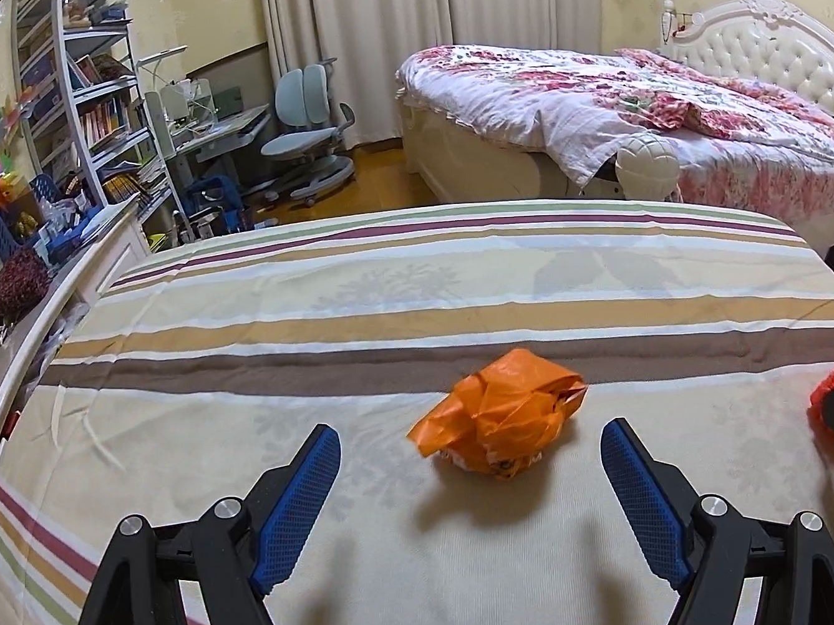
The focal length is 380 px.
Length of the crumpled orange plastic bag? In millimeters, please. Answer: That's around 52 mm.
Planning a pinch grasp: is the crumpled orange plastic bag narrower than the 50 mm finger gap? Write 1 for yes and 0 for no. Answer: 1
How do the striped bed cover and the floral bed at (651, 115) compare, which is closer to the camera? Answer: The striped bed cover is the nearer one.
